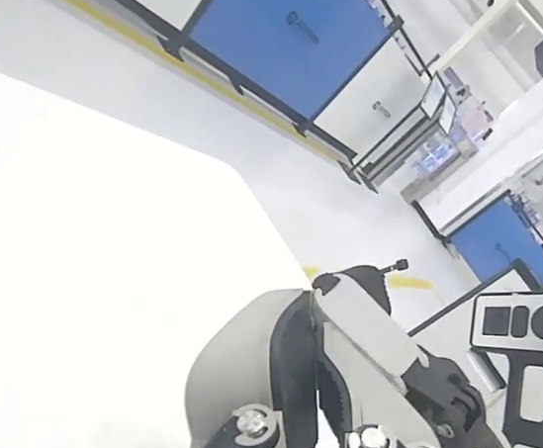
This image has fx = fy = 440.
Which has the lower depth value, point 183,215 or point 458,33? point 183,215
Distance of point 178,218 from the lens in inches? Roughly is fine. Digits only. 20
Depth to point 87,164, please. In inches, please. Roughly is fine. Digits only. 18
How do point 476,127 and point 352,392 compare, which is closer to the camera? point 352,392
What's the depth of point 27,250 in this frame in inches? Roughly is fine. Digits only. 13
